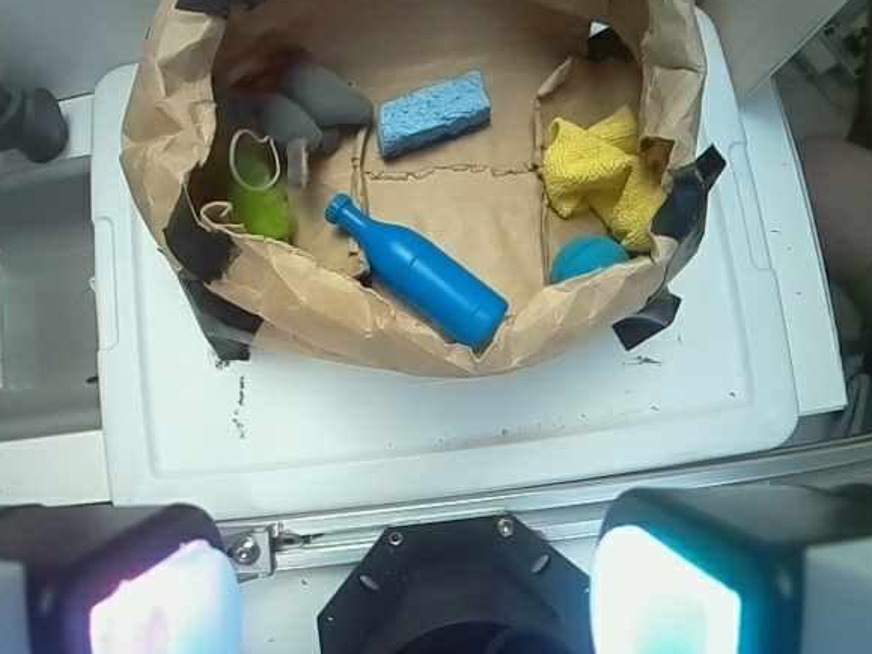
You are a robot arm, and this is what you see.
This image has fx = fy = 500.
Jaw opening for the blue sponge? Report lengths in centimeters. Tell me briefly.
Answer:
It measures about 3.2 cm.
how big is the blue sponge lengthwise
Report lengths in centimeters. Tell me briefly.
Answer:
Estimated 6.7 cm.
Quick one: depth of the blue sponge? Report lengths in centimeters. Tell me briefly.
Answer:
I'd say 27.8 cm.
